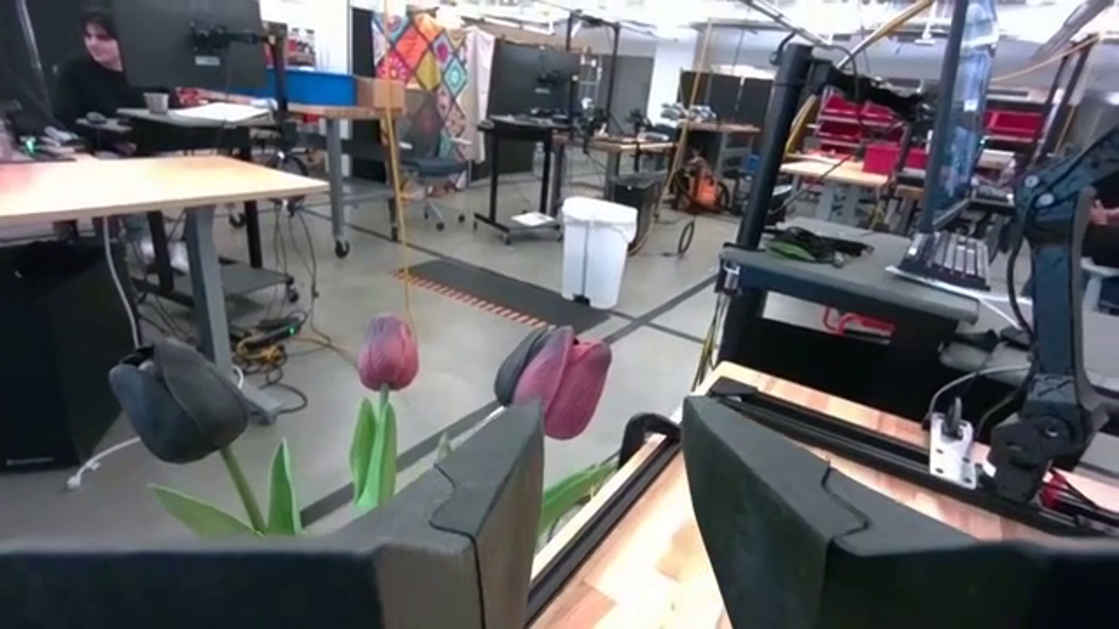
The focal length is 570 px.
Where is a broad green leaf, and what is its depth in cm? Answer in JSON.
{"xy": [207, 521], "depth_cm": 20.9}
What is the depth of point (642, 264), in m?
4.505
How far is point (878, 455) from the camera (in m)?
0.740
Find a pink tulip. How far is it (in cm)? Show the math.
Location: (390, 352)
Edges: (389, 315), (389, 388)
Apparent size = 388 − 315 = 73 px
True size ≈ 4.2 cm
Depth = focal length × true size / apparent size = 570 × 4.2 / 73 = 32.8 cm
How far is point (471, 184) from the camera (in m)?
5.968
